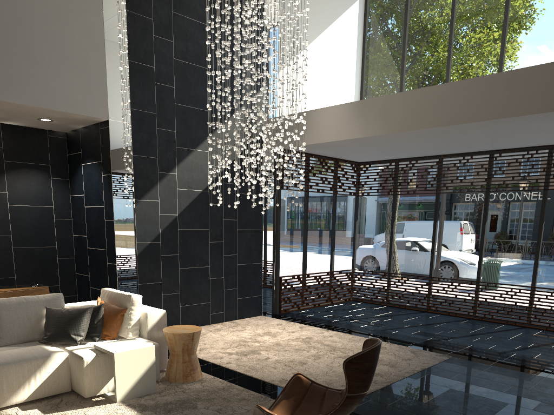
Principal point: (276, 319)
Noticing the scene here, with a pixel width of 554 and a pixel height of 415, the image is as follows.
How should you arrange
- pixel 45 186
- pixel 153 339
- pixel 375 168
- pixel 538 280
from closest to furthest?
pixel 153 339 → pixel 45 186 → pixel 538 280 → pixel 375 168

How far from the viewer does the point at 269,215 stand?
788 centimetres

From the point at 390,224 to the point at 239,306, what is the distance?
352 centimetres

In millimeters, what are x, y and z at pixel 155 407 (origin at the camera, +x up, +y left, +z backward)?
(-764, 1061, -4057)

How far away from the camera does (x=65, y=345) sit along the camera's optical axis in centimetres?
443

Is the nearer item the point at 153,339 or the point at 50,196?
the point at 153,339

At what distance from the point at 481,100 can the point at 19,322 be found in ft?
18.3

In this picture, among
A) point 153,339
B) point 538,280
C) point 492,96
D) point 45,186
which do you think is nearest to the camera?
point 153,339

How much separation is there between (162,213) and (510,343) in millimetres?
5165

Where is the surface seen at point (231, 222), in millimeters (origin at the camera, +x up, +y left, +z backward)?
(1524, 717, -7313)

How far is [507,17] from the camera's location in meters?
7.16

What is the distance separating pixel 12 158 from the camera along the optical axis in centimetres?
616

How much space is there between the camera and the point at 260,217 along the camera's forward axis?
7.74m

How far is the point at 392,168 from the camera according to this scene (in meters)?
8.82

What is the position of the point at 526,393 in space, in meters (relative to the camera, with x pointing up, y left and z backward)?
(-0.73, -2.44, -4.56)

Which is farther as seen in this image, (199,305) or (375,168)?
(375,168)

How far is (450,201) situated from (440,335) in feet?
8.84

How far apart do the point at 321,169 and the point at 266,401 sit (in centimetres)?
572

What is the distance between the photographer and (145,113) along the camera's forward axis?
603 cm

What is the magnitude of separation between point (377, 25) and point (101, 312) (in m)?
7.68

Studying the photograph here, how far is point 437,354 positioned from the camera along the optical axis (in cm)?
587

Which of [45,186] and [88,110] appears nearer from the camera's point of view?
[88,110]

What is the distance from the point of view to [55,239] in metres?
6.72
